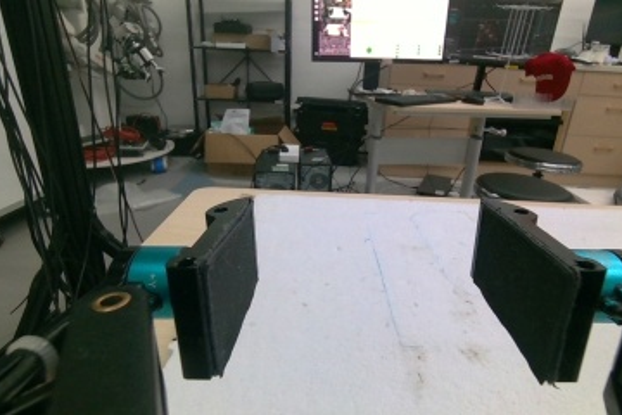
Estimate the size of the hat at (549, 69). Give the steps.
Actual size ≈ 18.5 cm
Edges: (542, 55), (562, 93)
Apparent size = √((562 - 542)² + (93 - 55)²) = 43 px
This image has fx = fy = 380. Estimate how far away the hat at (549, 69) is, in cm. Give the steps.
Depth = focal length × actual size / apparent size = 380 × 18.5 / 43 = 163.5 cm
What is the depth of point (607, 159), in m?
2.714
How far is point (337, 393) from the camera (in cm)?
20.1
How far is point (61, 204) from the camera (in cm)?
103.5
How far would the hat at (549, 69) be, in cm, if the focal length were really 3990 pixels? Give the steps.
Depth = focal length × actual size / apparent size = 3990 × 18.5 / 43 = 1716.6 cm
